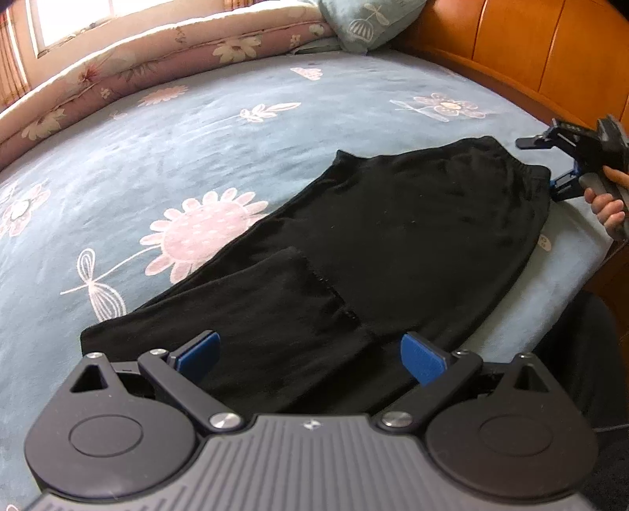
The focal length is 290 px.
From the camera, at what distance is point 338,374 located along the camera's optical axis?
0.639 feet

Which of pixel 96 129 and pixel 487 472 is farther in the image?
pixel 96 129

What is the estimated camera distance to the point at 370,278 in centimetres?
24.2

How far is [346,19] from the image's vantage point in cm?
76.0

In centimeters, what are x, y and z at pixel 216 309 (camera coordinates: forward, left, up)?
(21.8, 7.4, -3.3)

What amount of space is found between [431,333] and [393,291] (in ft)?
0.155

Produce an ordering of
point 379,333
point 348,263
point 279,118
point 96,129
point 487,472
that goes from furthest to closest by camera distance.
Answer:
point 96,129, point 279,118, point 348,263, point 379,333, point 487,472

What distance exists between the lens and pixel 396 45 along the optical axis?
2.914 feet

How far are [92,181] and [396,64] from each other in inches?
34.96

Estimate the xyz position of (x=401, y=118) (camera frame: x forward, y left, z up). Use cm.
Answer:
(47.0, -16.5, 27.0)

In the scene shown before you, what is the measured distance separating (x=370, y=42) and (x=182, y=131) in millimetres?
760

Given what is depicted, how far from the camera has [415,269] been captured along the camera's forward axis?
252 millimetres

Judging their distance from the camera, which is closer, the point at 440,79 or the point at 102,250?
the point at 102,250

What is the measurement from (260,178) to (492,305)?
301 mm

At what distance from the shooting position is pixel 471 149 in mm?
373

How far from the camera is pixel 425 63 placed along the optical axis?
30.52 inches

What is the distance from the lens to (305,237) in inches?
10.91

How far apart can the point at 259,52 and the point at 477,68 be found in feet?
2.366

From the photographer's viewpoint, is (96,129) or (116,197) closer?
(116,197)

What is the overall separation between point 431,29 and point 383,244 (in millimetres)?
1009

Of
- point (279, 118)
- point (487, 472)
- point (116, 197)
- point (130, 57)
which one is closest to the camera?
point (487, 472)

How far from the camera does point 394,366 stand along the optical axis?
0.200 metres

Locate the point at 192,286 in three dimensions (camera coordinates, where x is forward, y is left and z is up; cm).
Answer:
(24.1, 10.3, -1.8)
